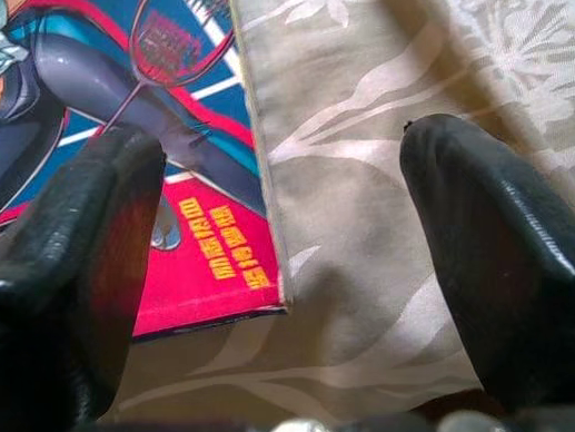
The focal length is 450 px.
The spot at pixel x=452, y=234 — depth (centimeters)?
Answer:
8 centimeters.
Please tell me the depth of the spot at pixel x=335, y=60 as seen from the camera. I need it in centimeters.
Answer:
15 centimeters.
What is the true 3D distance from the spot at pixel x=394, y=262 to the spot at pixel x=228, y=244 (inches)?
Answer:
2 inches.
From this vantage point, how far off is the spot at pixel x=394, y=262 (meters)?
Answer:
0.14 meters.
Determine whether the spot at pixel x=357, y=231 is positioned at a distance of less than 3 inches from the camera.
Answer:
Nope.
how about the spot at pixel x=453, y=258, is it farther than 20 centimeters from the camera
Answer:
Nope.
